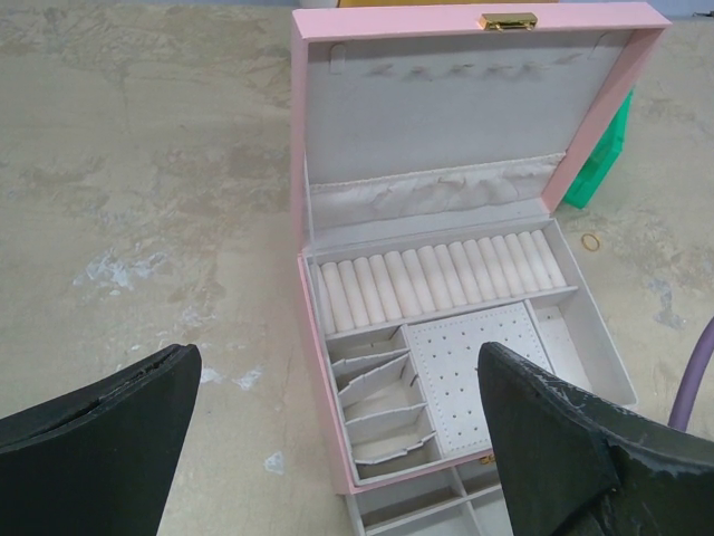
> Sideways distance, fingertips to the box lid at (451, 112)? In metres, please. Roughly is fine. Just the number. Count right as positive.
+0.07
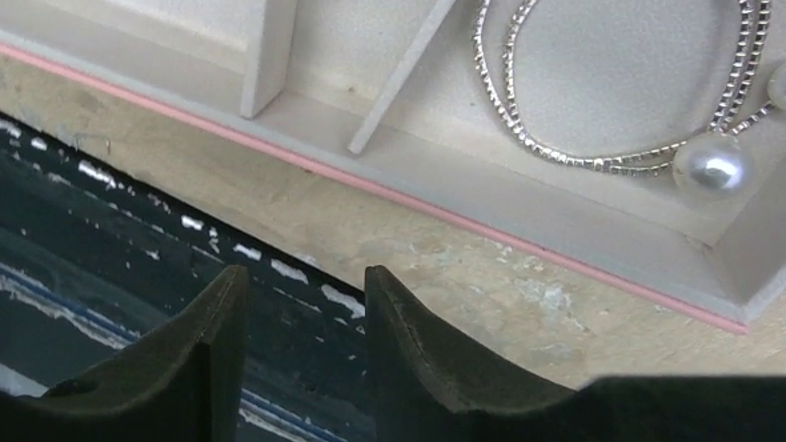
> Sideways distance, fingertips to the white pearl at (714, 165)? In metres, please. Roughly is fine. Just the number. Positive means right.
+0.09
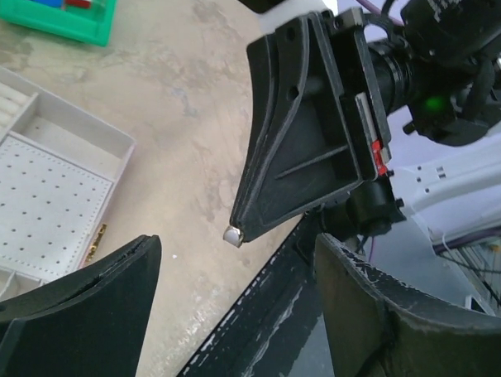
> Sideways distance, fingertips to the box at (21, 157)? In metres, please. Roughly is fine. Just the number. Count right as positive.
-0.19
